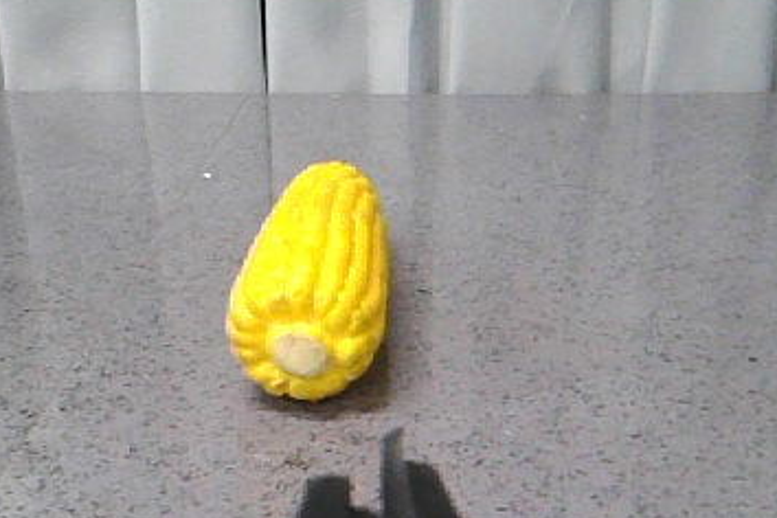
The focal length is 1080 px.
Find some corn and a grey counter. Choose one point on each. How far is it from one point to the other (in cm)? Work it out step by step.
Corn: pixel (306, 284), depth ~ 33.6 cm
Grey counter: pixel (716, 415), depth ~ 34.4 cm
Difference across the image ~ 13.7 cm
Depth difference = 34.4 - 33.6 = 0.8 cm
Total distance = sqrt(difference across the image**2 + depth difference**2) = sqrt(13.7**2 + 0.8**2) = 13.7 cm
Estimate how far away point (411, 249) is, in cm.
48.6
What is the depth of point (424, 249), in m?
0.486
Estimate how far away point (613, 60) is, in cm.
76.6
